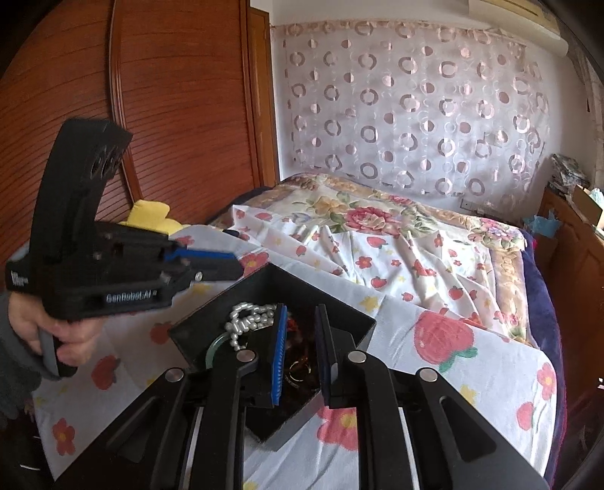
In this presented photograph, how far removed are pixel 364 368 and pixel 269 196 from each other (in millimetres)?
1115

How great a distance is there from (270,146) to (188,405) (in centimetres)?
224.2

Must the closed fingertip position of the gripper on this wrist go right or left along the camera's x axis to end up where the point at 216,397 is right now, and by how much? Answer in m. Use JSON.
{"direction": "left", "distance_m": 0.026}

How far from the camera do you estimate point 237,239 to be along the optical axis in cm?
39.0

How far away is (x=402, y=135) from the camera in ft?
4.97

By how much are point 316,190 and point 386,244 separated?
1.638 ft

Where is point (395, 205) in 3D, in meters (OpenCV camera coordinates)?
(0.476, -0.247, 1.094)

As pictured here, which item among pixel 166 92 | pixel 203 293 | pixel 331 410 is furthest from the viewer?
pixel 166 92

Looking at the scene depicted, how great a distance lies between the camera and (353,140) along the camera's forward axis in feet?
5.71

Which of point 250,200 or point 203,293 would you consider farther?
point 250,200

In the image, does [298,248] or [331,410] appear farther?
[298,248]

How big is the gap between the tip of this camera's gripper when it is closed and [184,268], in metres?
0.08

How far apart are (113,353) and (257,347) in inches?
10.13

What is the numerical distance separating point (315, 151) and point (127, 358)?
2094 millimetres

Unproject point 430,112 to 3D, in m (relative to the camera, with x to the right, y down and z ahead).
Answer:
(0.960, -1.048, 1.290)

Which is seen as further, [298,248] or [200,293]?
[298,248]

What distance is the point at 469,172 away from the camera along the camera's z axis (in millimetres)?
1359

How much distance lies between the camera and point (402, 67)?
1.18 m

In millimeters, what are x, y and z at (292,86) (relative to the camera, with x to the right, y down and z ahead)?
(-73, -1499, 1686)

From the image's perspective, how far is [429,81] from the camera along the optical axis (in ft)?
3.76

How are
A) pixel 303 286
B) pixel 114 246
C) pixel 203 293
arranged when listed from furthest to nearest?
1. pixel 203 293
2. pixel 303 286
3. pixel 114 246

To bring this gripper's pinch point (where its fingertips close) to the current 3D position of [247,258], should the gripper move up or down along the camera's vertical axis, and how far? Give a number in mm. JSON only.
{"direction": "up", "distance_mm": 31}

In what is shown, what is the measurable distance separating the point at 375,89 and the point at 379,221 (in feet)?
4.04

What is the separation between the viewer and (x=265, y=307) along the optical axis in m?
0.24

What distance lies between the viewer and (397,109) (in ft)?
4.63

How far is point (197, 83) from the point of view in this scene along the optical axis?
2.359 ft

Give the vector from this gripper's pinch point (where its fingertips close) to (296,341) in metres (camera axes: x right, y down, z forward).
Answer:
(-0.005, 0.046, 0.079)
